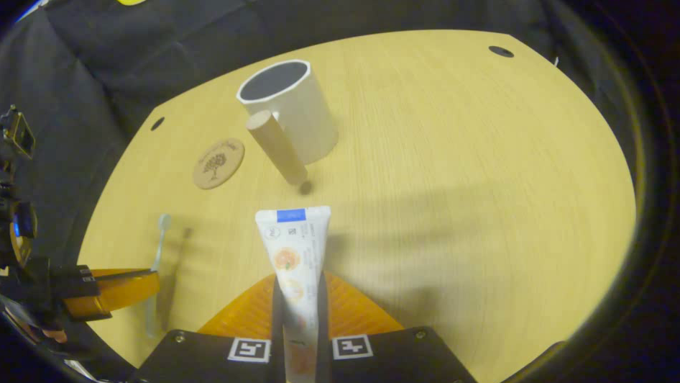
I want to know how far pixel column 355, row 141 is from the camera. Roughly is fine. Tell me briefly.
The depth of pixel column 355, row 141 is 22 cm.

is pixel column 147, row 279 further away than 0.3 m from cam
Nope

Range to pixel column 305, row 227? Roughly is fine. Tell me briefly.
The estimated depth of pixel column 305, row 227 from the camera is 12 cm.

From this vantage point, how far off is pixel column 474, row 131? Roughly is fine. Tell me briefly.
Along the camera's viewing axis, pixel column 474, row 131 is 20 cm out.

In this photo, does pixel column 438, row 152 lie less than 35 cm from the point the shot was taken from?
Yep

